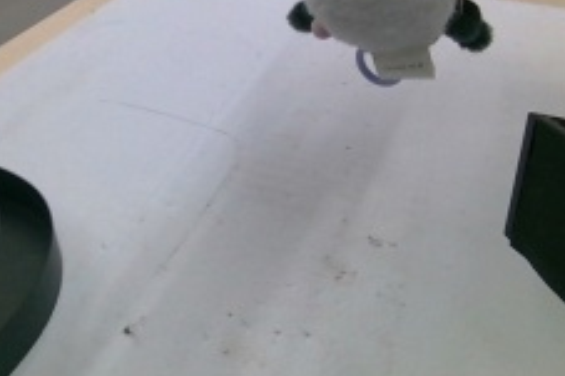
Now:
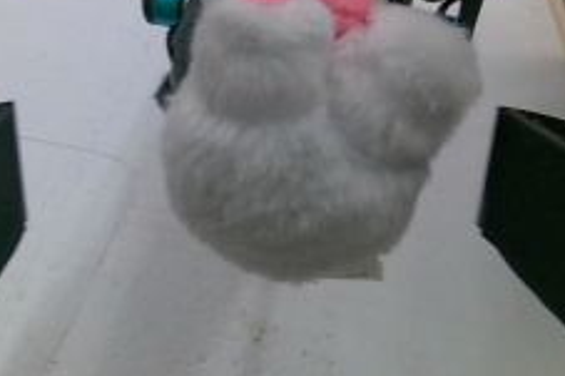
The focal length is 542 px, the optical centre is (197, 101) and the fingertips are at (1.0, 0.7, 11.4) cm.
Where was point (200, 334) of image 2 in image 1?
[289, 267]
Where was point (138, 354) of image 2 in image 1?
[235, 273]
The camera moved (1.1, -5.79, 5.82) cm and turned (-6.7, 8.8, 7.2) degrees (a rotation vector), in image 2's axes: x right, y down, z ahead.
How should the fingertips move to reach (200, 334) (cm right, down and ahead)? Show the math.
Match in image 1: (289, 267)
Lens distortion: small
With the camera's turn undone = (289, 267) rotated by (6.7, -8.8, -7.2) degrees = (219, 191)
Disparity in y = 191 − 334 = -143 px
Pixels from centre = 191 − 101 = 90 px
Depth = (focal length × move down − pixels from centre × move ahead) / disparity = (542 × (-5.79) − 90 × 5.82) / (-143) = (-3138.18 − 523.8) / (-143) = -3661.98 / (-143) = 25.6 cm
Right of the camera = (x − centre x) × depth / focal length = (200 − 197) × 25.6 / 542 = 0.1 cm
Down from the camera = (y − centre y) × depth / focal length = (334 − 101) × 25.6 / 542 = 11.0 cm
Offset = (right, down, depth) − fingertips = (0.1, 11.0, 25.6) − (1.0, 0.7, 11.4) = (-0.9, 10.3, 14.2) cm
Would the fingertips close on that exact spot? no
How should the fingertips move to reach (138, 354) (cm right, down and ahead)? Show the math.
Match in image 1: (235, 273)
Lens distortion: small
With the camera's turn undone = (235, 273) rotated by (6.7, -8.8, -7.2) degrees = (169, 205)
Disparity in y = 205 − 354 = -149 px
Pixels from centre = 205 − 101 = 104 px
Depth = (focal length × move down − pixels from centre × move ahead) / disparity = (542 × (-5.79) − 104 × 5.82) / (-149) = (-3138.18 − 605.28) / (-149) = -3743.46 / (-149) = 25.1 cm
Right of the camera = (x − centre x) × depth / focal length = (138 − 197) × 25.1 / 542 = -2.7 cm
Down from the camera = (y − centre y) × depth / focal length = (354 − 101) × 25.1 / 542 = 11.7 cm
Offset = (right, down, depth) − fingertips = (-2.7, 11.7, 25.1) − (1.0, 0.7, 11.4) = (-3.7, 11.0, 13.7) cm
Would the fingertips close on that exact spot? no
